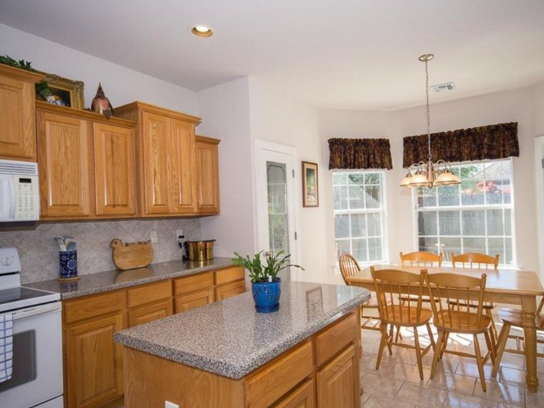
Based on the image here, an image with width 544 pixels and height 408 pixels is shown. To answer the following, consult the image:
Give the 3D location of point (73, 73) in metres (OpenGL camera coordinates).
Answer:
(-1.64, 1.08, -2.95)

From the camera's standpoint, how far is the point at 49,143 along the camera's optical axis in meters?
2.48

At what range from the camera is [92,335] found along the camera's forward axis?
7.69 ft

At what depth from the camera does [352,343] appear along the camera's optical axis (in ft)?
6.15

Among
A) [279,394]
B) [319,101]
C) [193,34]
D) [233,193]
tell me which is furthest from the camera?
[319,101]

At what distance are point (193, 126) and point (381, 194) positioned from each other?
2863mm

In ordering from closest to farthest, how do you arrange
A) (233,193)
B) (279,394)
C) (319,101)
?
(279,394), (233,193), (319,101)

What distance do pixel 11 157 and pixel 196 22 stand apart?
1500 mm

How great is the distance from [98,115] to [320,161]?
9.17ft

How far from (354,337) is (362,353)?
156cm

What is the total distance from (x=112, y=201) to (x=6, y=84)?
1.02m

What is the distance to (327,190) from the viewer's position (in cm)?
475

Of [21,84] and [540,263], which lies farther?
[540,263]

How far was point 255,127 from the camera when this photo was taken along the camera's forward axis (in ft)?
11.7

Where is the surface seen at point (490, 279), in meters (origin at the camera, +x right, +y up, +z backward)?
(1.87, -0.64, -2.83)

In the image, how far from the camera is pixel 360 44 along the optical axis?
2.87 metres

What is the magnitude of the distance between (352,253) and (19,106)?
3982mm

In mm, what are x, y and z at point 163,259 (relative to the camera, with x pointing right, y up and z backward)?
(-1086, -554, -3517)

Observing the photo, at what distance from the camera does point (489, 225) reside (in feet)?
14.0

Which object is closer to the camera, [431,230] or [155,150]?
[155,150]

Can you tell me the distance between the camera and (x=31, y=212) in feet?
7.43

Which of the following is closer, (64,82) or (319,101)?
(64,82)

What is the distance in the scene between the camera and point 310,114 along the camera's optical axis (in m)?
4.57
